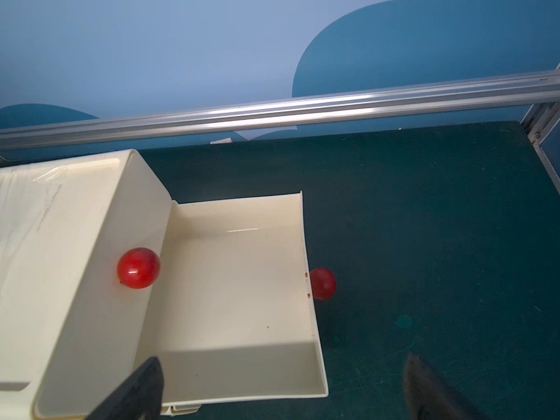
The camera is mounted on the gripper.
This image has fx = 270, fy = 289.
With the gripper as reference, the red knob seen at (x=139, y=268) sits to the left.
For alignment with the cream drawer seen at (x=238, y=297), the direction of travel is left.
In the gripper's forward direction, the gap from the tips to the cream drawer seen at (x=238, y=297) measures 6.8 inches.
The forward distance from the fingertips along the gripper's axis to the red knob seen at (x=139, y=268) is 4.5 inches.
